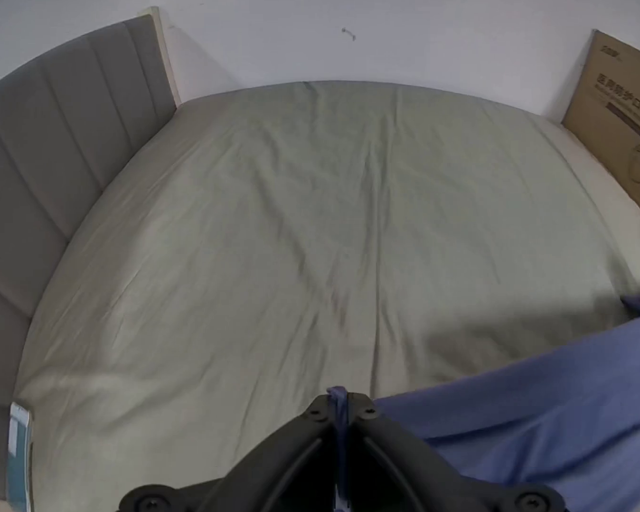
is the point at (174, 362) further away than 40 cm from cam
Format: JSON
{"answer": false}
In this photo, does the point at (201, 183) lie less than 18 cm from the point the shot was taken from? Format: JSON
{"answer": false}
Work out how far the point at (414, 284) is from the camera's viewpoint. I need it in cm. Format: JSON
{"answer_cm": 27.7}
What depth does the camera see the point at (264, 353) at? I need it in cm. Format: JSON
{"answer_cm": 23.8}
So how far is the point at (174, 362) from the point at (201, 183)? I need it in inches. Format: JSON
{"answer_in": 11.7}
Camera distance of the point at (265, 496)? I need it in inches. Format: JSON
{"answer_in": 1.8}
